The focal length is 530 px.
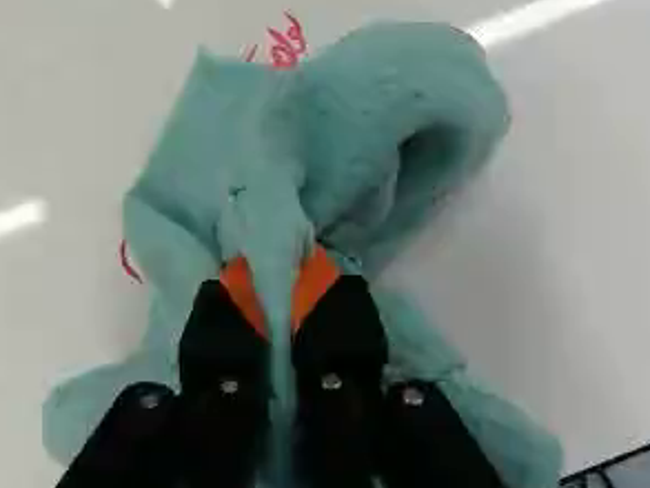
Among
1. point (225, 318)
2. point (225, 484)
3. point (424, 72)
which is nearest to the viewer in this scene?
point (225, 484)

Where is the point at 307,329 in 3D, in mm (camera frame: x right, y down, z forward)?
(-5, 23, 149)

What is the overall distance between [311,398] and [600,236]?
19.0cm

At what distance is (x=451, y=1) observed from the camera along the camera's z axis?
29.0 cm

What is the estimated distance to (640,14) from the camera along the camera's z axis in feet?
0.919

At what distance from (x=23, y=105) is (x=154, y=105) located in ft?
0.277

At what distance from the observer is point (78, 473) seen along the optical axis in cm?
10.9

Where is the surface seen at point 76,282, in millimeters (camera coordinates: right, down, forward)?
(-132, 20, 276)

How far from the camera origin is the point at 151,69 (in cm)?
29.7

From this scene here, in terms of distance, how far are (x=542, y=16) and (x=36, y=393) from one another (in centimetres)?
33.0

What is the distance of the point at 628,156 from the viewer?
267 mm

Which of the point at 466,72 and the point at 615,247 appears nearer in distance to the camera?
the point at 466,72

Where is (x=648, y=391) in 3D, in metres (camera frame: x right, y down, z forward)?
(0.137, 0.061, 0.248)

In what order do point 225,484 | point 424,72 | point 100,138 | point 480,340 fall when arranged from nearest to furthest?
point 225,484 < point 424,72 < point 480,340 < point 100,138

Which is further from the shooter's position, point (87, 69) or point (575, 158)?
point (87, 69)

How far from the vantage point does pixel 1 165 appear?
29.2 centimetres

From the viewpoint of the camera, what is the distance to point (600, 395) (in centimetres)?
24.9

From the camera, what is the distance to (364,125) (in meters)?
0.181

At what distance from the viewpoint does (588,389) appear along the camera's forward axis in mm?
249

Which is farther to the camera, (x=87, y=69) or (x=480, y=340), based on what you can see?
(x=87, y=69)

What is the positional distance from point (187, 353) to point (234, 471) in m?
0.029

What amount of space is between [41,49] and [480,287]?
29.0 centimetres

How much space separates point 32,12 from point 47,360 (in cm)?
21.7
